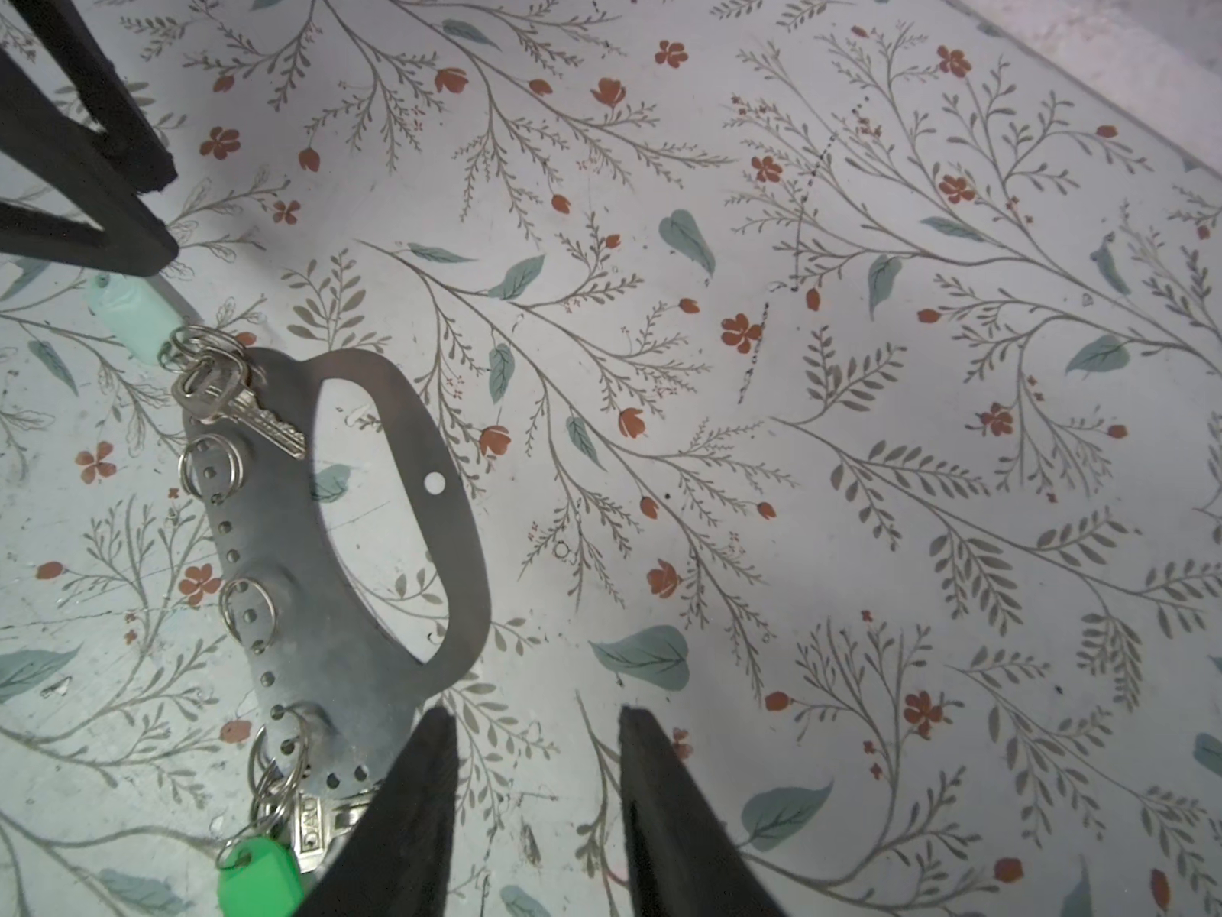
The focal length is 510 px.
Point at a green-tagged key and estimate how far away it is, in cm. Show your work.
Location: (246, 883)
Opposite edges: (220, 876), (299, 876)
Apparent span = 299 − 220 = 79 px
True span ≈ 2.3 cm
Depth = focal length × true span ÷ apparent span = 510 × 2.3 ÷ 79 = 14.8 cm
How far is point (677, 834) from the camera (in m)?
0.065
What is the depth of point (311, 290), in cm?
20.6
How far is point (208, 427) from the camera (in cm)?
18.9
